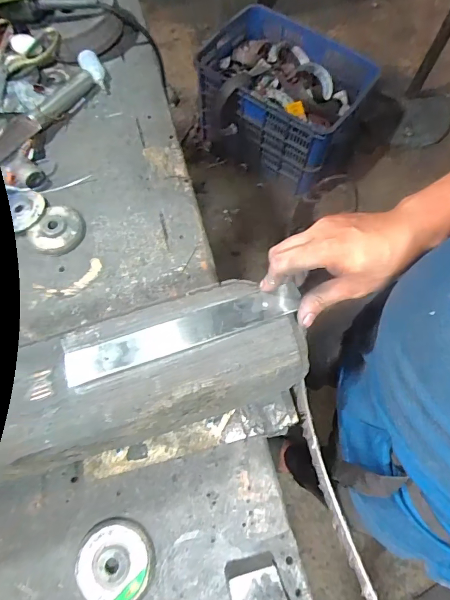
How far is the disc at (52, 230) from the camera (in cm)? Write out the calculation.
Endpoints: (27, 231), (86, 231)
Actual size ≈ 8.9 cm
Apparent size = 86 - 27 = 59 px
Focal length ≈ 380 px
Depth = focal length × actual size / apparent size = 380 × 8.9 / 59 = 57.3 cm
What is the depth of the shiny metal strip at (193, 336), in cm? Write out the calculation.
Endpoints: (64, 367), (294, 286)
Actual size ≈ 23.8 cm
Apparent size = √((294 - 64)² + (367 - 286)²) = 244 px
Depth = focal length × actual size / apparent size = 380 × 23.8 / 244 = 37.1 cm
